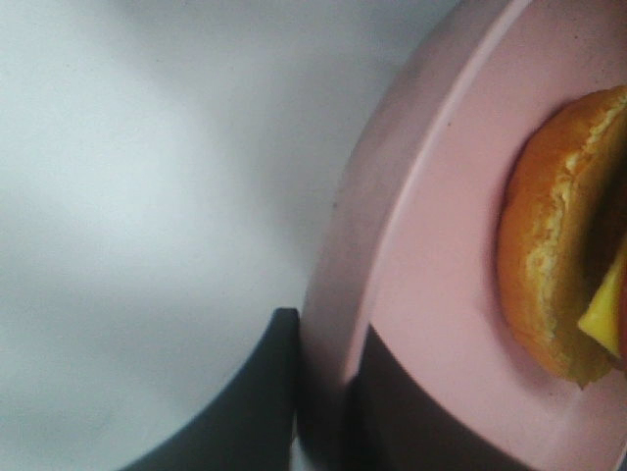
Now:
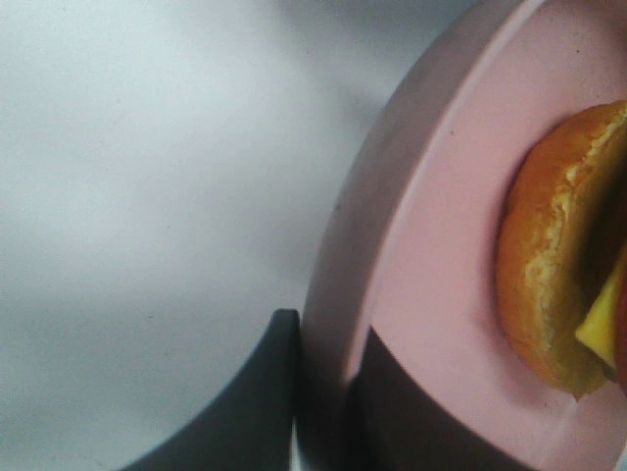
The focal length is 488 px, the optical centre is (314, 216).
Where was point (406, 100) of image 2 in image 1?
moved
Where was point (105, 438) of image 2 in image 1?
out of view
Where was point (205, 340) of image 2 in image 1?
[5, 404]
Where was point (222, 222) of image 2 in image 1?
[29, 259]
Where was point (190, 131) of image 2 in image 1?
out of view
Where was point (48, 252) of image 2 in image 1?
out of view
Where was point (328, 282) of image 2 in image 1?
moved
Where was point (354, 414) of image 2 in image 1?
on the gripper
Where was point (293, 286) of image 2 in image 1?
[138, 340]
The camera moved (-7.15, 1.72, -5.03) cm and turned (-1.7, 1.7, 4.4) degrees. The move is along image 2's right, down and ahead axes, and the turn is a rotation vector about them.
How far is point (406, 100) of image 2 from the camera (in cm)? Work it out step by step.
Match in image 1: it moved, so can't triangulate
Depth ≈ 9.7 cm
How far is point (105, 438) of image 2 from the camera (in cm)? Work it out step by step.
Match in image 1: out of view, so can't triangulate
Depth ≈ 23.5 cm
